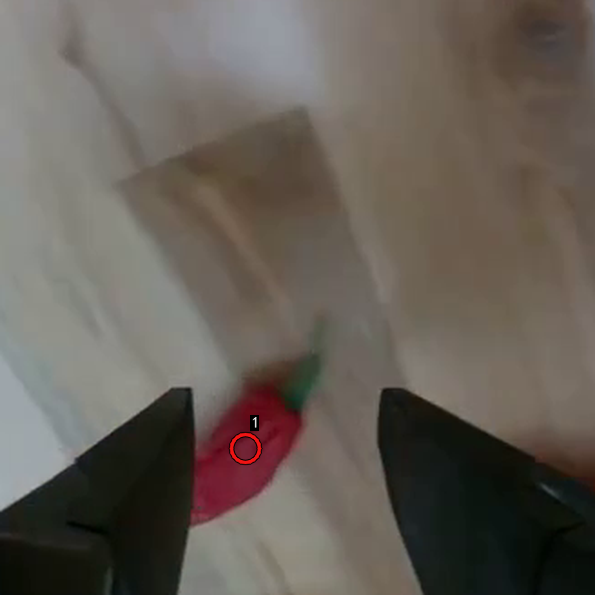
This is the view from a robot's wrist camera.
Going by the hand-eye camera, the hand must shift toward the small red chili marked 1 down.
